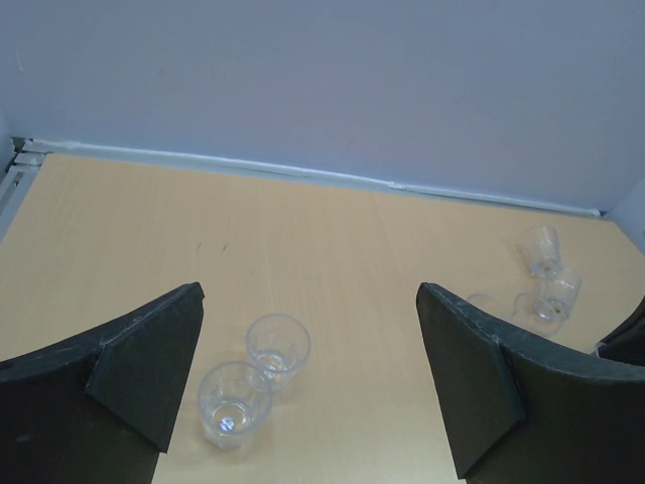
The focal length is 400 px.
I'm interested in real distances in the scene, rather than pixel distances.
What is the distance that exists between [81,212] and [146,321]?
483 mm

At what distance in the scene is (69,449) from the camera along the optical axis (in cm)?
7.4

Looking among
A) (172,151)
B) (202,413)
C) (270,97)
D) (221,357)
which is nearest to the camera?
(202,413)

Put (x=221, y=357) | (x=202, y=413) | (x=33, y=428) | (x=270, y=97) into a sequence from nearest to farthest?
(x=33, y=428) < (x=202, y=413) < (x=221, y=357) < (x=270, y=97)

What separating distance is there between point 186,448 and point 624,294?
0.756 metres

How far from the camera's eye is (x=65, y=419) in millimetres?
72

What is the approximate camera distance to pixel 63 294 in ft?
1.386

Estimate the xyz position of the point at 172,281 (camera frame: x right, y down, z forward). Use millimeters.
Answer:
(-182, 41, 469)

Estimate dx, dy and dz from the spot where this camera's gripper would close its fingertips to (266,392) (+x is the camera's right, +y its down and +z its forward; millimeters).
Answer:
(-55, 134, 259)

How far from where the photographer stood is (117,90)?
551 mm

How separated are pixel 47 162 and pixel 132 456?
587mm

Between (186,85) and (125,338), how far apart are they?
1.810 ft

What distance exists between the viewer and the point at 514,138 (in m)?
0.719

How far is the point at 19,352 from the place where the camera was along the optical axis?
14.65 inches

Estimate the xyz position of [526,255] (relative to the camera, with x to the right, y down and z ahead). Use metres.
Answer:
(0.350, 0.014, 0.681)

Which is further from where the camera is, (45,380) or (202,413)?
(202,413)

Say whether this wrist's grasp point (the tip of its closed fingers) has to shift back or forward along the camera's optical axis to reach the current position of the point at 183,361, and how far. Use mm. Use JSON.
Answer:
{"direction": "back", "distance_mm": 18}

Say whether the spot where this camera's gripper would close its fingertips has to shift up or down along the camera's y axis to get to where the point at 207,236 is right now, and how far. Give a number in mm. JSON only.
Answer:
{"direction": "up", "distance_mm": 31}

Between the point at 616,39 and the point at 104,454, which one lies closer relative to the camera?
the point at 104,454

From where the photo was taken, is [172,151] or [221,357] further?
[172,151]

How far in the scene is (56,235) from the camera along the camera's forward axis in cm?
46.9

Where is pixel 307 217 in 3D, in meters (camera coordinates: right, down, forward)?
(-0.027, -0.047, 0.611)

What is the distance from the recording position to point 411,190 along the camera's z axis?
0.757 metres

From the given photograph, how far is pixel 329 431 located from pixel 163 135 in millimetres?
494

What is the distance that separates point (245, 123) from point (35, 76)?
0.281 metres

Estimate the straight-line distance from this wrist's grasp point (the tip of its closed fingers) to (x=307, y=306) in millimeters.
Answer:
355

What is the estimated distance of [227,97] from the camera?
1.912 feet
